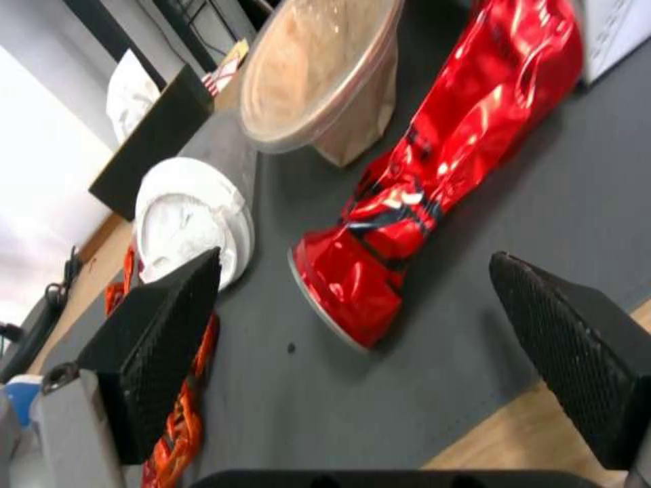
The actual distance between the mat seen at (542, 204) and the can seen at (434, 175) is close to 5 cm.
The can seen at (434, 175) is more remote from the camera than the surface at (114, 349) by 6 cm.
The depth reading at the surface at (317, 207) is 26 cm.
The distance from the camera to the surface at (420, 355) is 15 cm.
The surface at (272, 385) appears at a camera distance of 20 cm.
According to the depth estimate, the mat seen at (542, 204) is 15 cm from the camera.
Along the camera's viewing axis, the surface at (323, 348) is 19 cm out.
